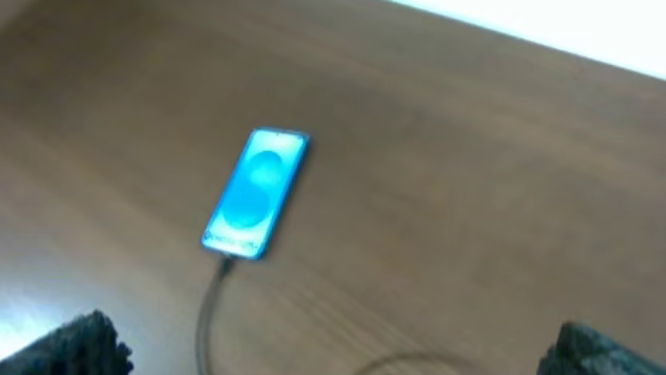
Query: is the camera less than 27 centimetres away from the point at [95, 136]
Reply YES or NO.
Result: NO
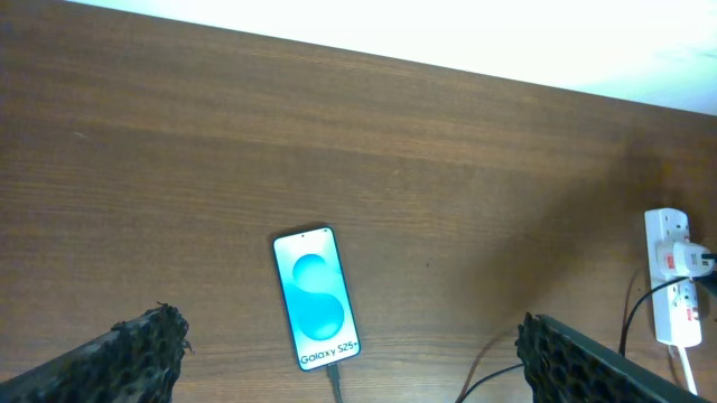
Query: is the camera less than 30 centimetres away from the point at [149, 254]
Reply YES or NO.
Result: NO
